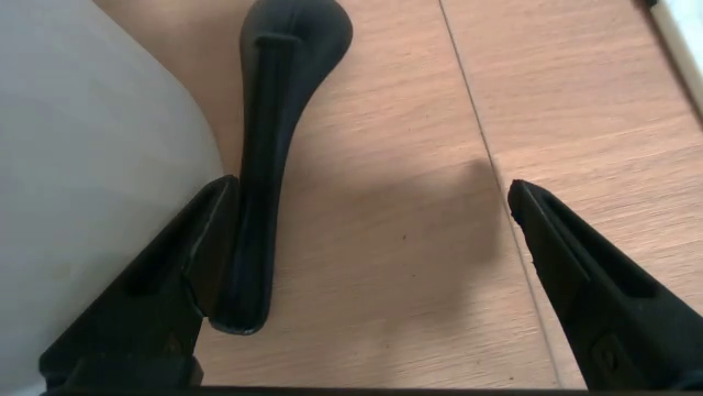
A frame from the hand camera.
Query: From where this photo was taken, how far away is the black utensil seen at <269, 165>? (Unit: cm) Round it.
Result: 15 centimeters.
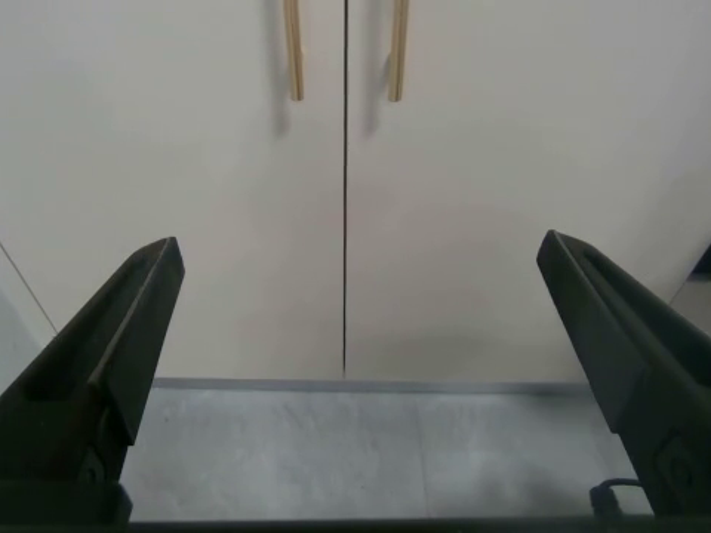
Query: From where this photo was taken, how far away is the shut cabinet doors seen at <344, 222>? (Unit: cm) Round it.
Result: 48 centimeters.
